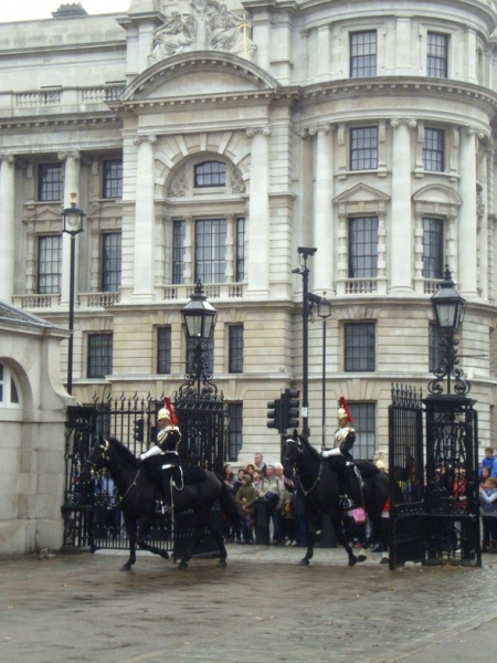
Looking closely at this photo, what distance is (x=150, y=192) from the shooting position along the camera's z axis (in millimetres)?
60875

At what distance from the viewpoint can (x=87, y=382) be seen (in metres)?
63.3

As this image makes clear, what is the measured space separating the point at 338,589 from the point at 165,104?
42.6m

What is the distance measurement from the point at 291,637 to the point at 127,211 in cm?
4769

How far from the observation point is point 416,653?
1426 cm

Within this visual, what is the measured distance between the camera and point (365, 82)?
57312 millimetres

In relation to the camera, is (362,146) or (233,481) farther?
(362,146)

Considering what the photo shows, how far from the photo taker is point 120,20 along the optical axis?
63.2 meters

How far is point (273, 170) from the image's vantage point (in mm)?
59594

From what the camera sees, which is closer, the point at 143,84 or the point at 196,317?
the point at 196,317

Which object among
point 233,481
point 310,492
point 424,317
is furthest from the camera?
point 424,317

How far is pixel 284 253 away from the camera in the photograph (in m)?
58.9

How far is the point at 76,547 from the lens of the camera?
27.2 metres

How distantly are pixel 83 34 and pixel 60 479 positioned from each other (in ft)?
149

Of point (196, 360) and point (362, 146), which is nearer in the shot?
point (196, 360)

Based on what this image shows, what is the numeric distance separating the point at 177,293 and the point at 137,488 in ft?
119

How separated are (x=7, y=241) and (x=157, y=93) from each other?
10.6m

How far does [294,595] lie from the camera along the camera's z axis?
19922 millimetres

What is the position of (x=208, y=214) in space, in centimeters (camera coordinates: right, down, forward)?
(-179, -517, 6122)

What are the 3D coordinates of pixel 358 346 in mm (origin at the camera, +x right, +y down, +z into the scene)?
(4627, 628, 58094)

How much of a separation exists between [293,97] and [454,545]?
3645cm

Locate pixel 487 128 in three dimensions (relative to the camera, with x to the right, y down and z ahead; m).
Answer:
(10.57, -8.96, 60.97)

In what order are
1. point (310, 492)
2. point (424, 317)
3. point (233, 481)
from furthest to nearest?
point (424, 317)
point (233, 481)
point (310, 492)
